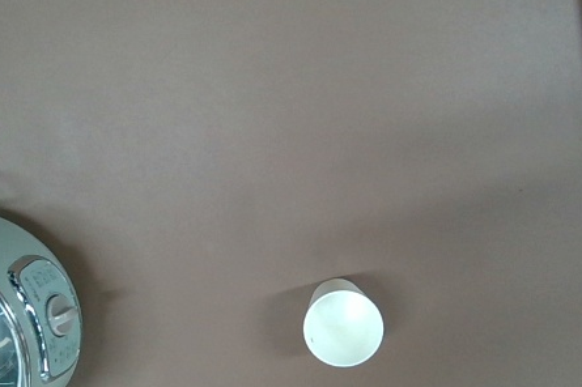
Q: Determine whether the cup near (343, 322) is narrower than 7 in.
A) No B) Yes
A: B) Yes
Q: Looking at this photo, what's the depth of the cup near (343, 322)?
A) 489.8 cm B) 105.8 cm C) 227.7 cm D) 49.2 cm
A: D) 49.2 cm
